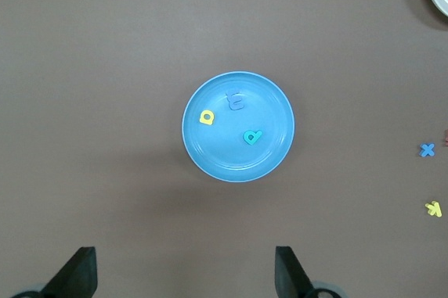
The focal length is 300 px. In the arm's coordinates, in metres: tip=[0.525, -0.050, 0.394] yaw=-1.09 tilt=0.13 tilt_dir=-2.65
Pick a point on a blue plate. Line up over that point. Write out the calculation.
Blue plate: pixel (226, 159)
Spot straight below the gripper: (199, 126)
Error right in the picture ≈ 0.048 m
Error up in the picture ≈ -0.062 m
Picture right, in the arm's axes = (cos(yaw), sin(yaw)) = (cos(-1.09), sin(-1.09)) = (0.462, -0.887)
Picture up, in the arm's axes = (-sin(yaw), cos(yaw)) = (0.887, 0.462)
Move = error right × picture right + error up × picture up = 0.048 × (0.462, -0.887) + (-0.062) × (0.887, 0.462) = (-0.033, -0.071) m
Goal = tip + move = (0.525, -0.050) + (-0.033, -0.071) = (0.492, -0.121) m
Length of the move = √((-0.033)² + (-0.071)²) = 0.078 m
Lined up to begin with (within 0.02 m)? 0.078 ≥ 0.02, so no
